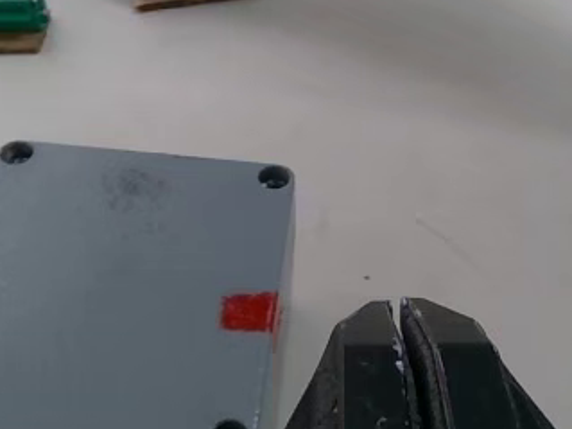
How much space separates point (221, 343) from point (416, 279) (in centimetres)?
9.4

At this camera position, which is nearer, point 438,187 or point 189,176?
point 189,176

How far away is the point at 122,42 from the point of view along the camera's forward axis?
292mm

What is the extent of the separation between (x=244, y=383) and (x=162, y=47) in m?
0.19

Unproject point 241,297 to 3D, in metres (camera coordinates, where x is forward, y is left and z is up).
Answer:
(0.147, 0.009, -0.017)

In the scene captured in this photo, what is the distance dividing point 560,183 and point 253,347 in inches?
6.07

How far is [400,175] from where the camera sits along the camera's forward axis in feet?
0.81

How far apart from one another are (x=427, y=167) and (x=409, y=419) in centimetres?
19.0

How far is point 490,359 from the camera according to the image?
2.87 inches

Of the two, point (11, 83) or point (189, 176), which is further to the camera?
point (11, 83)

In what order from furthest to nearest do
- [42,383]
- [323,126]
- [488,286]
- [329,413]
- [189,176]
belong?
[323,126]
[488,286]
[189,176]
[42,383]
[329,413]

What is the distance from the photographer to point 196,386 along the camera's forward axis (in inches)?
5.24

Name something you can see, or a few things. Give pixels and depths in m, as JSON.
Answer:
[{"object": "grey lid", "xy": [99, 295], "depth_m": 0.147}]

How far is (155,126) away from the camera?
0.26m

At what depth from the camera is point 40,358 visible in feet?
0.45

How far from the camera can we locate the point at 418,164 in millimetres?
251

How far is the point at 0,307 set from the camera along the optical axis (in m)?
0.14

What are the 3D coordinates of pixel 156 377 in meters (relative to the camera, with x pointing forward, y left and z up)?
(0.134, 0.024, -0.031)
